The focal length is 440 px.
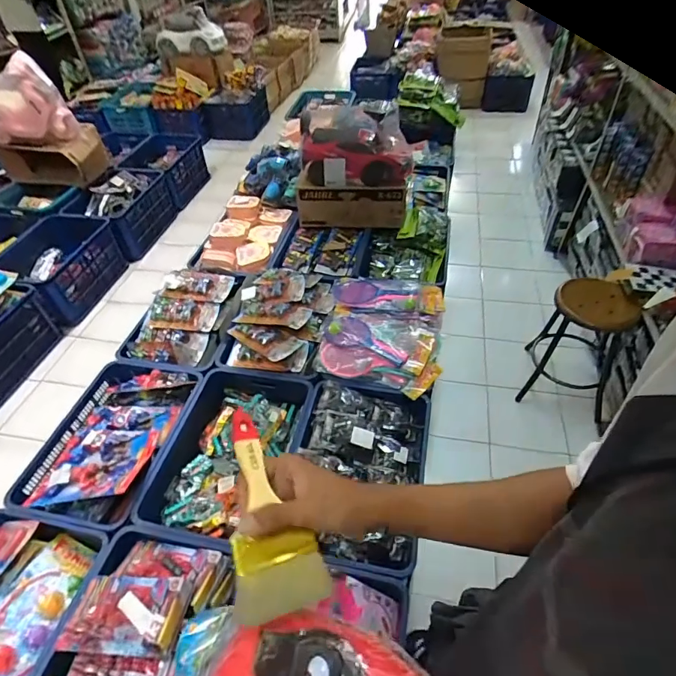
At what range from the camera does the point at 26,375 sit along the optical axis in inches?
79.10

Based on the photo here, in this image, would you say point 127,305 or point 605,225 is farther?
point 127,305

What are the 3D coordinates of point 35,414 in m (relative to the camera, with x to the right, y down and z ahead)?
(-1.330, 0.338, 1.930)

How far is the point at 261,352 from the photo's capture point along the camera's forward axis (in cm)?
163.4

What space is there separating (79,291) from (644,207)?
256.3cm

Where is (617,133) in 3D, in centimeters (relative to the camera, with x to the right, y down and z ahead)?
(117.2, -85.5, 183.8)

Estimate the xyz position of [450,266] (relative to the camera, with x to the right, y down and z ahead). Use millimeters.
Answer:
(608, -386, 2367)

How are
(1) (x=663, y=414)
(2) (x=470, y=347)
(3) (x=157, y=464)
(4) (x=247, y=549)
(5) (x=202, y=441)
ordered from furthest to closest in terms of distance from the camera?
1. (2) (x=470, y=347)
2. (5) (x=202, y=441)
3. (3) (x=157, y=464)
4. (4) (x=247, y=549)
5. (1) (x=663, y=414)

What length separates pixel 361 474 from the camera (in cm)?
130.2

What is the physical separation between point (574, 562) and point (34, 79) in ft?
9.53

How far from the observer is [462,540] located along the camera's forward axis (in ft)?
1.44

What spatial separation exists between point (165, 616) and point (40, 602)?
41.2 cm

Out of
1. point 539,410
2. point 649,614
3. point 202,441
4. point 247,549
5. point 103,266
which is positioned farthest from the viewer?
point 103,266

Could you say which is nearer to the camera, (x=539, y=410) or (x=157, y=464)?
(x=157, y=464)

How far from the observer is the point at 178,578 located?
1067 mm

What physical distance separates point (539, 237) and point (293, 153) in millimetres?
1456

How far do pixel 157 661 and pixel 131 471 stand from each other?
546 mm

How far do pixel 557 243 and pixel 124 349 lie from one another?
214.4 centimetres

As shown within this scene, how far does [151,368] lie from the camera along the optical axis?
166.6cm

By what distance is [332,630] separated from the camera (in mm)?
351

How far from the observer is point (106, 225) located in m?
2.41

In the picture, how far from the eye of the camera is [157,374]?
5.370 feet

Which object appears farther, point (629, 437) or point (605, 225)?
point (605, 225)
